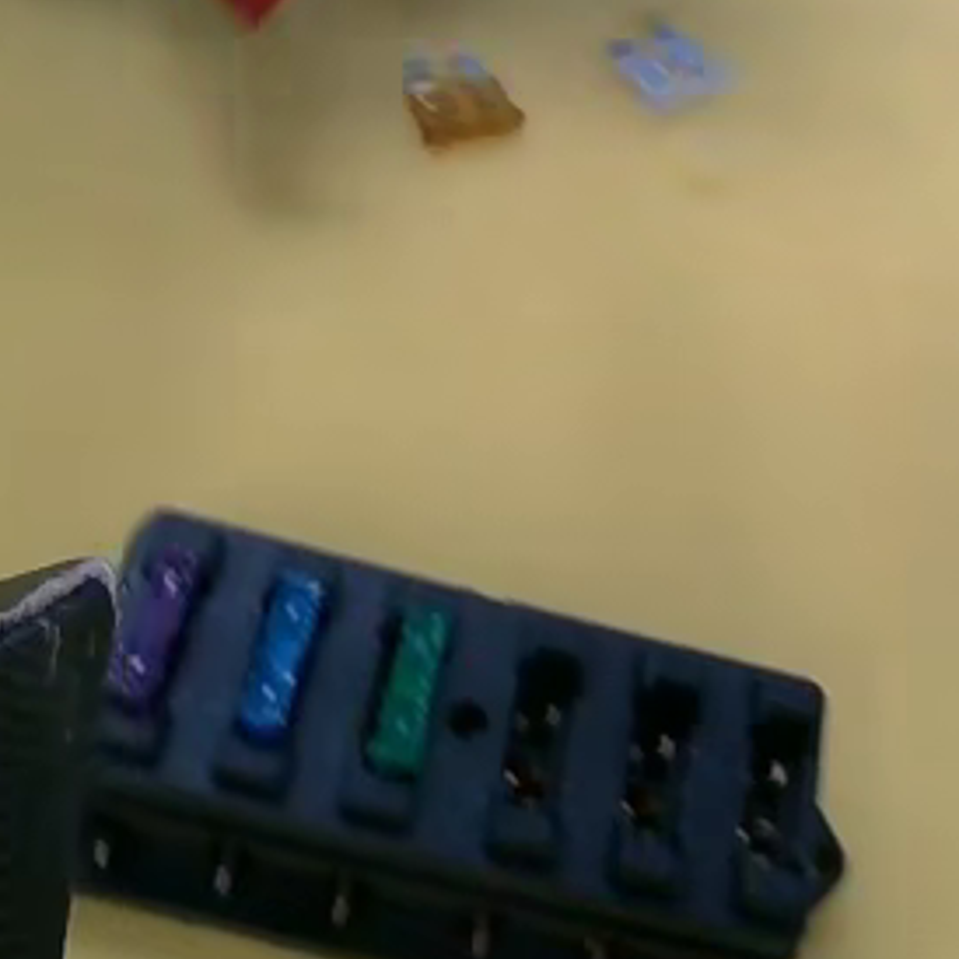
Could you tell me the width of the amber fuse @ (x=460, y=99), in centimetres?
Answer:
About 1.8 cm across.
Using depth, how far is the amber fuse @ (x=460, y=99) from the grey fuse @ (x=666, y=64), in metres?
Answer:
The distance is about 0.045 m.
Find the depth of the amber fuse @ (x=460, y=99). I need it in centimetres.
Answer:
I'd say 24.1 cm.
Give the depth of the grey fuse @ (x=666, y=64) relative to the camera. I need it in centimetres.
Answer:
About 25.8 cm.
